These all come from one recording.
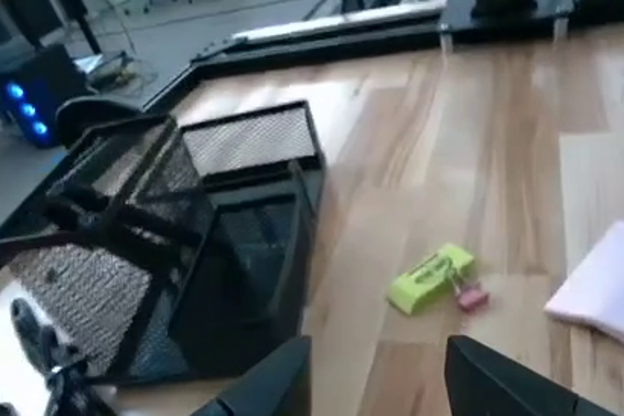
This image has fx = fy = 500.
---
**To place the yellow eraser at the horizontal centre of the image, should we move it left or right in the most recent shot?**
left

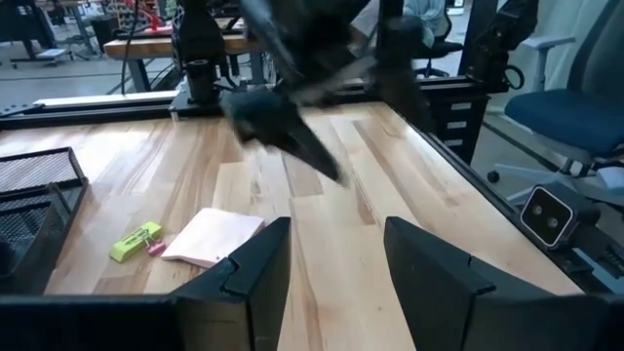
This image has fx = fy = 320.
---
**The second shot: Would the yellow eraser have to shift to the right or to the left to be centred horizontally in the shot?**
right

